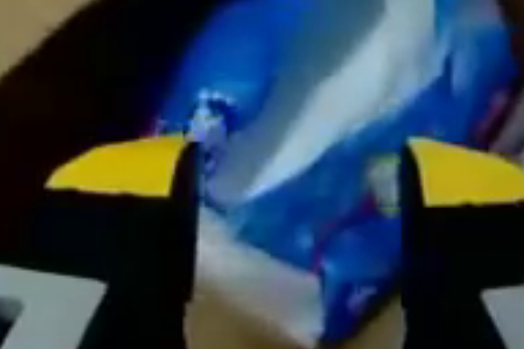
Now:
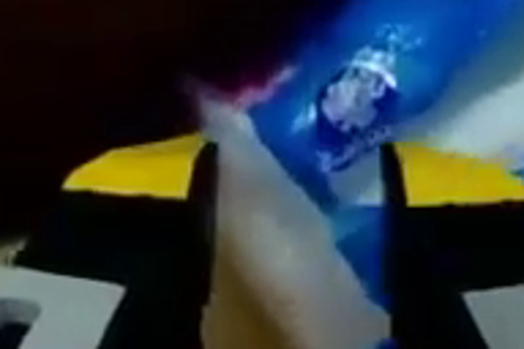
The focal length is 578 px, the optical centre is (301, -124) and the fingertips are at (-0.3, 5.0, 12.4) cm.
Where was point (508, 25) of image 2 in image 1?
[317, 26]
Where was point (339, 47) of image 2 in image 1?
[187, 91]
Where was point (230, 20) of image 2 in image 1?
[106, 99]
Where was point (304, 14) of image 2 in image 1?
[151, 80]
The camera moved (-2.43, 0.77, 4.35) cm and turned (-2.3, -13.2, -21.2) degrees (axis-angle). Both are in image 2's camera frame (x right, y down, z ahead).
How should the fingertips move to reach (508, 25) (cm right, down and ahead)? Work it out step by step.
Match in image 1: (317, 26)
Lens distortion: too large to triangulate
Estimated depth ~ 14.0 cm
Right of the camera ~ 5.4 cm
Down from the camera ~ 3.9 cm
Offset = (right, down, depth) - fingertips = (5.4, 3.9, 14.0) - (-0.3, 5.0, 12.4) = (5.7, -1.1, 1.6) cm
Would the fingertips close on that exact spot? no
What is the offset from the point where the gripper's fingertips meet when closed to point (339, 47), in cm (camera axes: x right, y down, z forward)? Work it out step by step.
Match in image 1: (187, 91)
Lens distortion: too large to triangulate
Estimated depth ~ 13.1 cm
Right of the camera = (x - centre x) * depth / focal length = (339 - 301) * 13.1 / 578 = 0.9 cm
Down from the camera = (y - centre y) * depth / focal length = (47 - (-124)) * 13.1 / 578 = 3.9 cm
Offset = (right, down, depth) - fingertips = (0.9, 3.9, 13.1) - (-0.3, 5.0, 12.4) = (1.2, -1.1, 0.7) cm
Would the fingertips close on that exact spot? maybe
